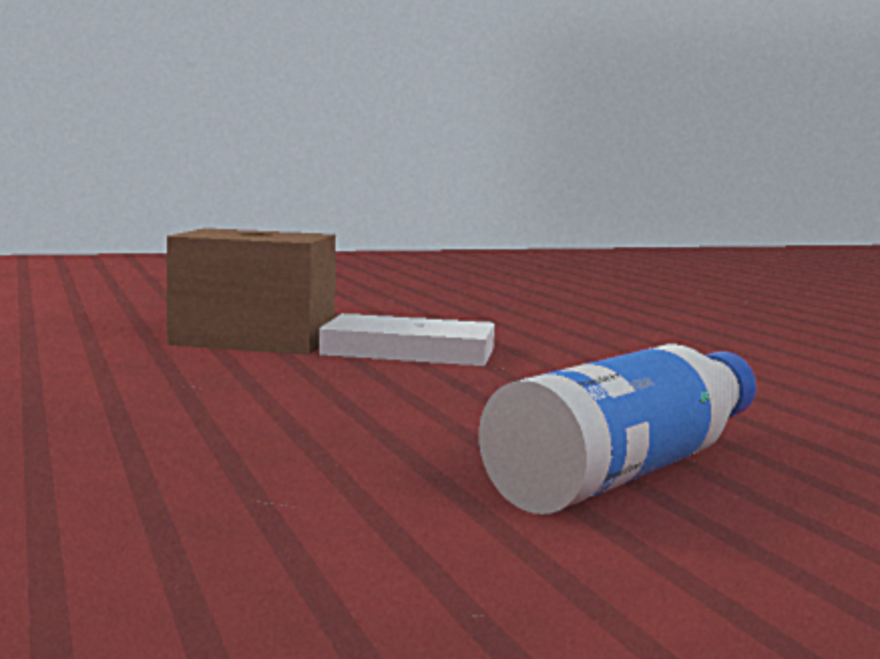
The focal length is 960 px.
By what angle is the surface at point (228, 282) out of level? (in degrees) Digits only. 90
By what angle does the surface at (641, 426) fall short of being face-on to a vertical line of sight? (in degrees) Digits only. 76
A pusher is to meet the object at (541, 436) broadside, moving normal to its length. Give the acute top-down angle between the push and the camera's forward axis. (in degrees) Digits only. 47
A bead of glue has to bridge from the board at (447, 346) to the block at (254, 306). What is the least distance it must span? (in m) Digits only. 0.005
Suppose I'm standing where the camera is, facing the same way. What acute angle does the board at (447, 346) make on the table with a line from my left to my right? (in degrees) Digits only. 8
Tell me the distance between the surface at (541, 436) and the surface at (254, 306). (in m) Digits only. 0.293
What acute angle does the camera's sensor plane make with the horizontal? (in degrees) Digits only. 79
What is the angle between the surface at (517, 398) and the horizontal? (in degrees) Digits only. 90
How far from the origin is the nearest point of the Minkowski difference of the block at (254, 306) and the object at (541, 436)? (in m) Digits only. 0.224
